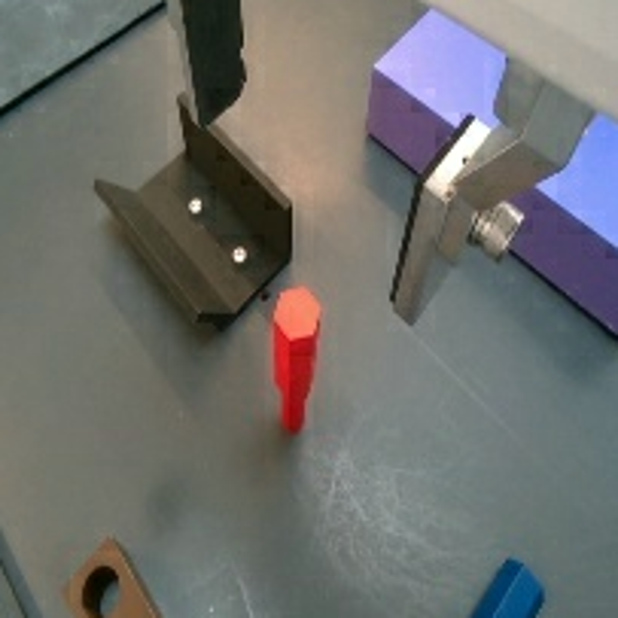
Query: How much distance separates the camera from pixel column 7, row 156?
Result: roughly 387 millimeters
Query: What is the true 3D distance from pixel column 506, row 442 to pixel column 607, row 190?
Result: roughly 144 millimeters
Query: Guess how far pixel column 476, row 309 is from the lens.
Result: roughly 348 millimeters
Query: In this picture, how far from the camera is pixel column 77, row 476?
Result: roughly 287 millimeters
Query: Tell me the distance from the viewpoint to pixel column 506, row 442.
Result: roughly 310 millimeters
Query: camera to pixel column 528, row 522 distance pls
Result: roughly 291 millimeters
